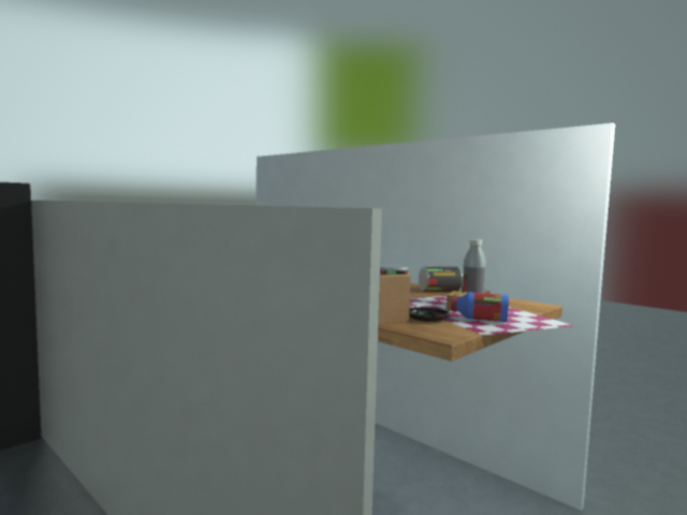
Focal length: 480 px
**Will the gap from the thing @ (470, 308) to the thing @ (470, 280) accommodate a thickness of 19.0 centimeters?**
no

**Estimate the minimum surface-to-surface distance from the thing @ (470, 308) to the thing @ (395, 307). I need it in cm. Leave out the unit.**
10.4

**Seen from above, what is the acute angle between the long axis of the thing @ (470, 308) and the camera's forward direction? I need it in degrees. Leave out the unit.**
76

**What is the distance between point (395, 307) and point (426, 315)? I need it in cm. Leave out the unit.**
6.7

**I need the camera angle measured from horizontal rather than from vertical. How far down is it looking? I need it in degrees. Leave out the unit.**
6

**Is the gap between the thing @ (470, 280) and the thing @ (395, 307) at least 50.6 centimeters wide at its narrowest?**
no

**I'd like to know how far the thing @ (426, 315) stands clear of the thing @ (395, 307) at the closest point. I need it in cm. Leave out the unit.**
0.8

